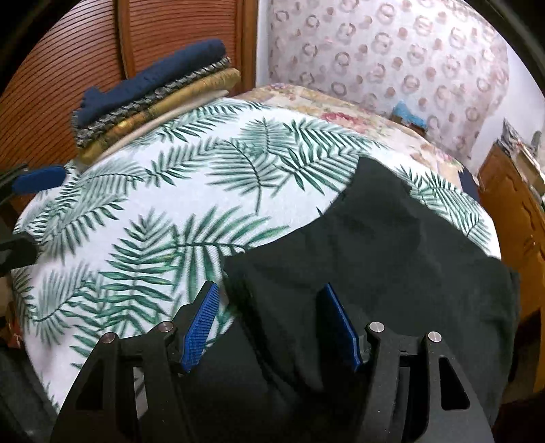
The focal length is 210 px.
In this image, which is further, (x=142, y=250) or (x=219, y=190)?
(x=219, y=190)

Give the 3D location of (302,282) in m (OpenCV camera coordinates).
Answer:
(0.018, 0.029, 0.127)

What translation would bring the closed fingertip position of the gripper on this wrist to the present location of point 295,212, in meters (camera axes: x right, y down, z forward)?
(0.019, -0.054, 0.047)

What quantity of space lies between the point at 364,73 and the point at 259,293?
6.793 feet

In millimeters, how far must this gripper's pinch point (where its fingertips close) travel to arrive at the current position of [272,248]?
30

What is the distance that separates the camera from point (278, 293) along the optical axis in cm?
12.0

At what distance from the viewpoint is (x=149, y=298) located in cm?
12.4

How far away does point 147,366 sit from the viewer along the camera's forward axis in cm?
4.9

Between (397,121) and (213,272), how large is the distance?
1.82 metres

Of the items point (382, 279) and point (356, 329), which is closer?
point (356, 329)

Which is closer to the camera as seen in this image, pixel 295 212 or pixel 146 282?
pixel 146 282

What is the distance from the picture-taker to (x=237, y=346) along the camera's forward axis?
10.6 cm

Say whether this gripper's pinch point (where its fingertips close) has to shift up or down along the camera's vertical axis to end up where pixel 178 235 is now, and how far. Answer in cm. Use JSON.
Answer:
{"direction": "up", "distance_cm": 3.5}

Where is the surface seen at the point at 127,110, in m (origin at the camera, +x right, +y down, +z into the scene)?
(-0.210, -0.179, 0.212)

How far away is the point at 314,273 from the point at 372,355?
74mm

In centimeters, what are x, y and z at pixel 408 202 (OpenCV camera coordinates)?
(13.9, -3.3, 18.1)

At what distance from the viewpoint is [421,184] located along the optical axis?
0.22 metres

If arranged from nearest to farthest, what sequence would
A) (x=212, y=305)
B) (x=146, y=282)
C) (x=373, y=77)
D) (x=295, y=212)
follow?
(x=212, y=305)
(x=146, y=282)
(x=295, y=212)
(x=373, y=77)

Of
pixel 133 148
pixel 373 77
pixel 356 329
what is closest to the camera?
pixel 356 329

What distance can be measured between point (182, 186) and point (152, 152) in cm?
10.0

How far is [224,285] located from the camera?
0.437 feet

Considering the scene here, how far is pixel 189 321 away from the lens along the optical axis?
3.06 inches

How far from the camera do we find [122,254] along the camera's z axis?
14.2 centimetres

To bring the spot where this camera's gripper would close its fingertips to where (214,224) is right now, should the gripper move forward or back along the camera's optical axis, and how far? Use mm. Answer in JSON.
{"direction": "forward", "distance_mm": 37}

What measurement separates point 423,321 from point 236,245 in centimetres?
14.9

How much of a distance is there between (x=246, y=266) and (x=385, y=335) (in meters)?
0.09

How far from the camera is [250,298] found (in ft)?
0.38
